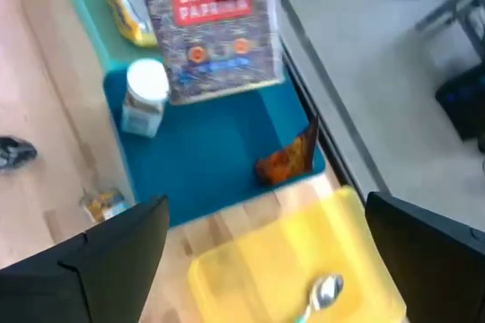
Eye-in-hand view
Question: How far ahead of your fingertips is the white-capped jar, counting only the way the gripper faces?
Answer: The white-capped jar: 204 millimetres.

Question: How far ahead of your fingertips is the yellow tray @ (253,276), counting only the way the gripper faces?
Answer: The yellow tray: 211 millimetres.

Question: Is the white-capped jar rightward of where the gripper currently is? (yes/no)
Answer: No.

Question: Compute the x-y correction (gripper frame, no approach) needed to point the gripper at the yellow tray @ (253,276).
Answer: The gripper should go 3 millimetres left and 224 millimetres down.

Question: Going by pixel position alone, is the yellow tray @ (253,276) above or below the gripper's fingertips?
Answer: In the image, the yellow tray @ (253,276) is below the gripper's fingertips.

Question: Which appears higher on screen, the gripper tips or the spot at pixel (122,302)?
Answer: The gripper tips are higher in the photo.

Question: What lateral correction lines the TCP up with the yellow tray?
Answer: I'd say 3 millimetres left.

